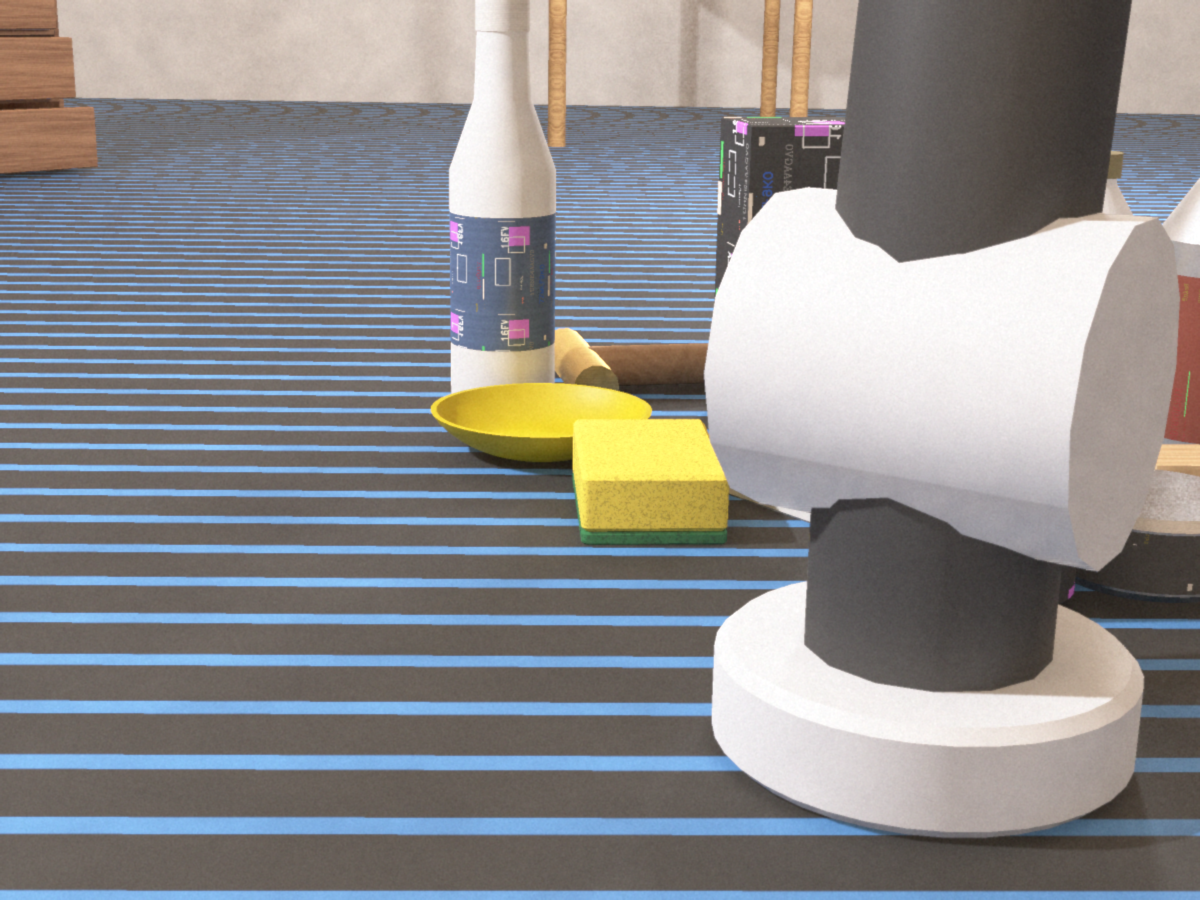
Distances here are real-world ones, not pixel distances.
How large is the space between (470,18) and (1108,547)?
3.150 meters

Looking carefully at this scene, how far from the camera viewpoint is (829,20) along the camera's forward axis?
3.481 meters

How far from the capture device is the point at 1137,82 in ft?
11.591

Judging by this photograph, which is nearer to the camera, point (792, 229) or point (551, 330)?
point (792, 229)

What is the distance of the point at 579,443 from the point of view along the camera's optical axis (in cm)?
76.8

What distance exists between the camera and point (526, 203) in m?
0.901

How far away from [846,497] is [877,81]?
4.81 inches

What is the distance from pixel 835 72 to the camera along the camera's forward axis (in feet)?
11.518

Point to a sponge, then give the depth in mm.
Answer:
[648,483], 717 mm

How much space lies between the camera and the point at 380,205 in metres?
1.841

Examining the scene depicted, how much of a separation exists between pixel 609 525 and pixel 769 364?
0.251 metres

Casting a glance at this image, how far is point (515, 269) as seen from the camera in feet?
2.979

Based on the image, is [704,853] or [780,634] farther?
[780,634]

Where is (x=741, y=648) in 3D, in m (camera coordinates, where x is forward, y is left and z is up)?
(0.521, -0.045, -0.063)

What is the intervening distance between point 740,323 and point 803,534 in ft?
0.894

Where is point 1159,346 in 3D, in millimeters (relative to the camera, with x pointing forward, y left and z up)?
(496, -169, 31)

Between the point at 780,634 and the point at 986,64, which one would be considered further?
the point at 780,634

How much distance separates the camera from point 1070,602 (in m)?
0.665
